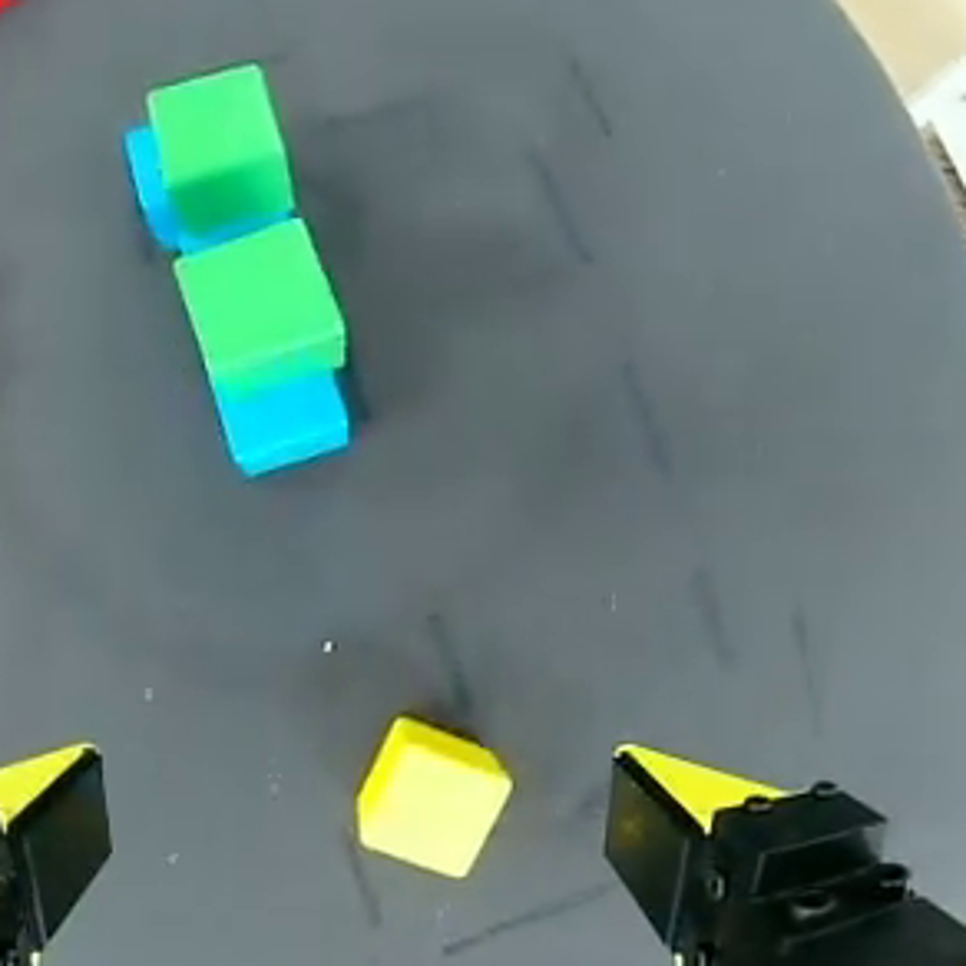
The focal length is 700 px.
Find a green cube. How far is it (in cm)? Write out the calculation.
Position in the image: (263, 302)
Edges: (197, 333), (329, 289)
Span in pixels = √((329 - 197)² + (333 - 289)²) = 139 px
Actual span ≈ 2.9 cm
Distance = focal length × actual span / span in pixels = 700 × 2.9 / 139 = 14.6 cm
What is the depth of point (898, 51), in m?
0.259
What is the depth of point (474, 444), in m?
0.201
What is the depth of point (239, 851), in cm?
19.0
